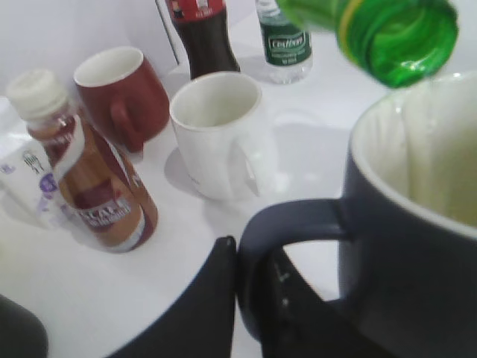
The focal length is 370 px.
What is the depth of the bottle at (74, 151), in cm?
28.4
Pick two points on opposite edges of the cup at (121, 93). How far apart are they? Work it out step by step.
Real size ≈ 11.6 cm
Endpoints: (99, 53), (147, 139)
Apparent size = √((147 - 99)² + (139 - 53)²) = 98 px
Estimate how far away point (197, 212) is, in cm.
34.1
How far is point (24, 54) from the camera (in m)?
0.40
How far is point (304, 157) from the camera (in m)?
0.36
